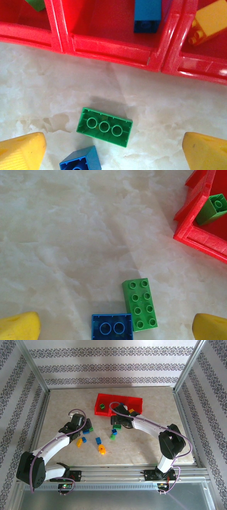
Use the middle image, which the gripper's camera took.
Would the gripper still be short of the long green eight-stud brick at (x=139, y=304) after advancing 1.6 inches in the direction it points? yes
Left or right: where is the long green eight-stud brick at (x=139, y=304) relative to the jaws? Right for the long green eight-stud brick at (x=139, y=304).
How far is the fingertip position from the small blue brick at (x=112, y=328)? Roughly 3.7 inches.
